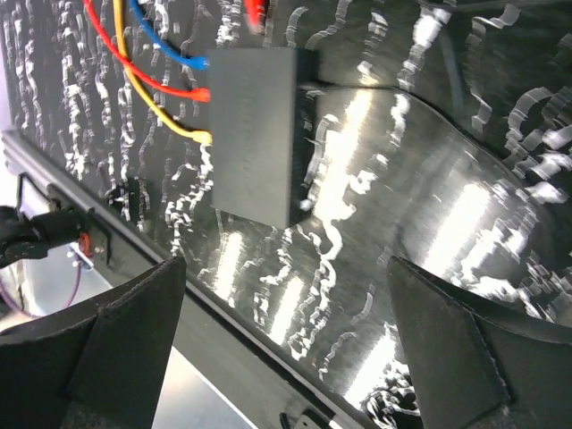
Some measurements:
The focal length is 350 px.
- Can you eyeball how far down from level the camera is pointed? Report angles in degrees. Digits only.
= 51
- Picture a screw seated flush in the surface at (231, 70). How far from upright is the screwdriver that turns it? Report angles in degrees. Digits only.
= 4
